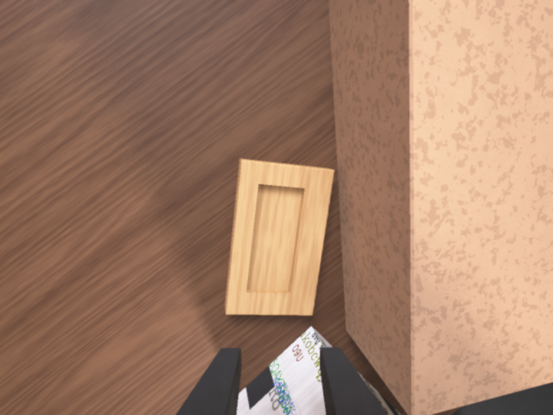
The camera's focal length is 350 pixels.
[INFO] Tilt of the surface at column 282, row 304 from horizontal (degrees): 0 deg
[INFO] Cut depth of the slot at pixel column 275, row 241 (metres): 0.004 m
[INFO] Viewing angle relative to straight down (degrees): 17 deg
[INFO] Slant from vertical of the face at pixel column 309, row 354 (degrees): 0 deg
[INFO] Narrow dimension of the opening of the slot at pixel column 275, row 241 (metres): 0.022 m
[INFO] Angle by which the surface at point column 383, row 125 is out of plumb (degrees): 0 deg
